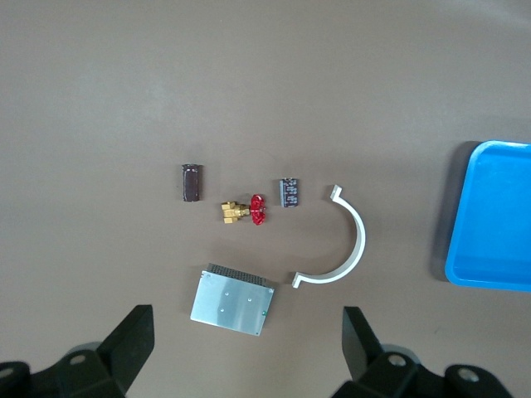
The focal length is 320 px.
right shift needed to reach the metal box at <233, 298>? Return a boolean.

false

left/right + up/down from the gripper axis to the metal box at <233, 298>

2.0in left, 5.6in down

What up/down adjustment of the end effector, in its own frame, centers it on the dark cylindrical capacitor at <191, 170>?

3.3in up

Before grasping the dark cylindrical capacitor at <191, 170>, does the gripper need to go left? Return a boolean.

true

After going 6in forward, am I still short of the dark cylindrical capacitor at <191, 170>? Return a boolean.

true

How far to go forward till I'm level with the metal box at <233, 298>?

15.5in

